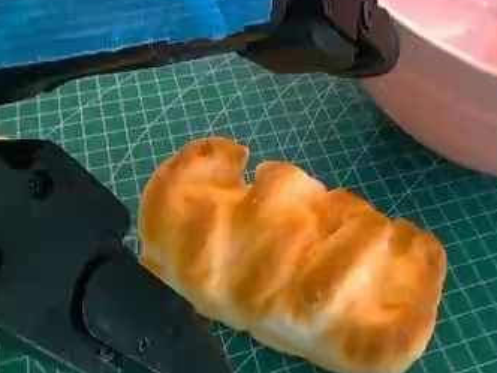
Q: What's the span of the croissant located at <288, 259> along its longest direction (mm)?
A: 105 millimeters.
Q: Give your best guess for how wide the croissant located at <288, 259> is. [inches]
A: 2.1 inches.
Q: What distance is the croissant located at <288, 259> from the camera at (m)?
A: 0.186 meters.
